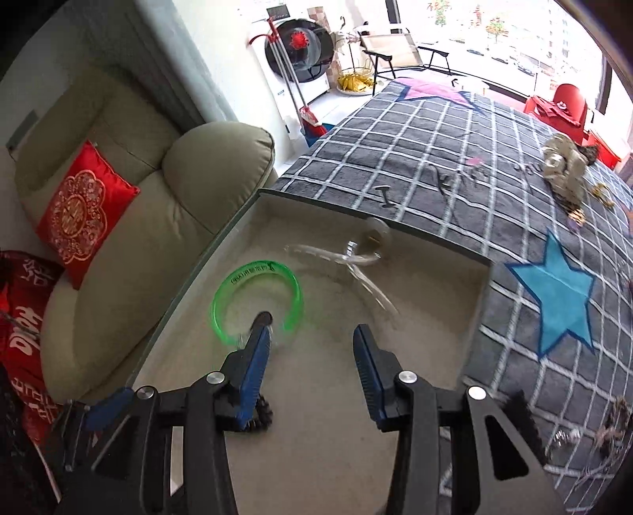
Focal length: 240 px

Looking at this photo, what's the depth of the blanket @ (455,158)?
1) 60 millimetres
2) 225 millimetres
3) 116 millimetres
2
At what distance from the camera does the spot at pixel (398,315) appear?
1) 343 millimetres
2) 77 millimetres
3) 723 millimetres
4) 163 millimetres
4
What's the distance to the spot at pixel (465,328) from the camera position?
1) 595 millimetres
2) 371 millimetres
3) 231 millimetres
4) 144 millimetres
4
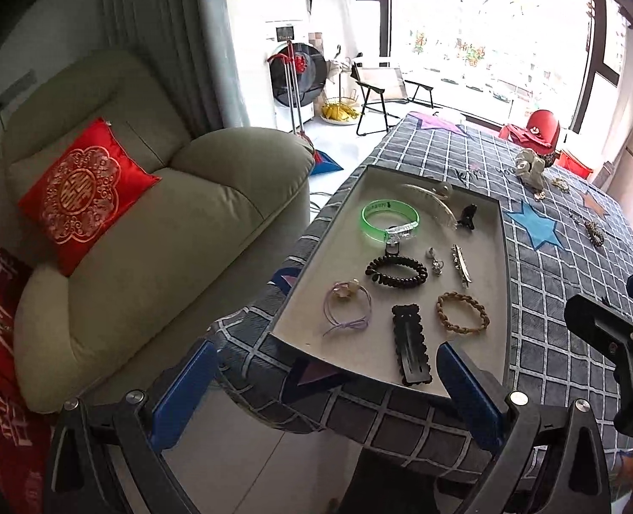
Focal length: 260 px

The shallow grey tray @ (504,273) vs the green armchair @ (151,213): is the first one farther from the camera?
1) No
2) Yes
1
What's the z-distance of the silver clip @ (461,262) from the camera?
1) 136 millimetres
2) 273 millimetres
2
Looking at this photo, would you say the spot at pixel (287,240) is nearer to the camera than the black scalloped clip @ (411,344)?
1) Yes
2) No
2
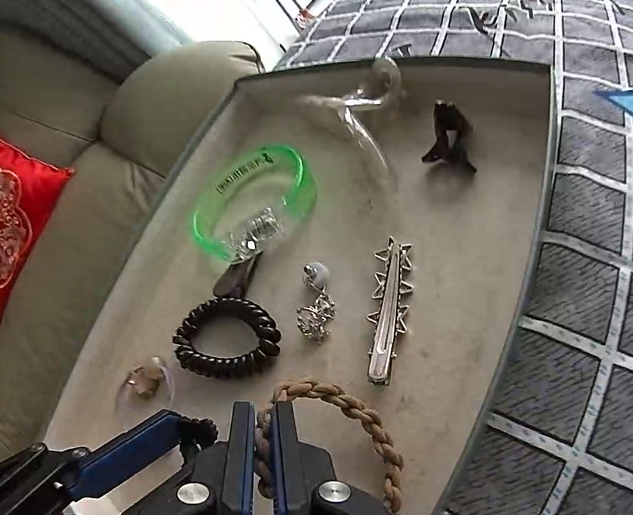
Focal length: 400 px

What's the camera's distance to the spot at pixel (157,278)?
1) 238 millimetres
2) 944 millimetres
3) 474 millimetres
1
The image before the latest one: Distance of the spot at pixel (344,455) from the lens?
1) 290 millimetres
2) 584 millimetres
2
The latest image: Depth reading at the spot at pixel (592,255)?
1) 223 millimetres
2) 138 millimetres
2
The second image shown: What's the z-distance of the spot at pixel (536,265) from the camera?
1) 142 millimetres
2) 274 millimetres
2
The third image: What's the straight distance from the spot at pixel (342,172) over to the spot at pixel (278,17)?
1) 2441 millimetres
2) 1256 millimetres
2
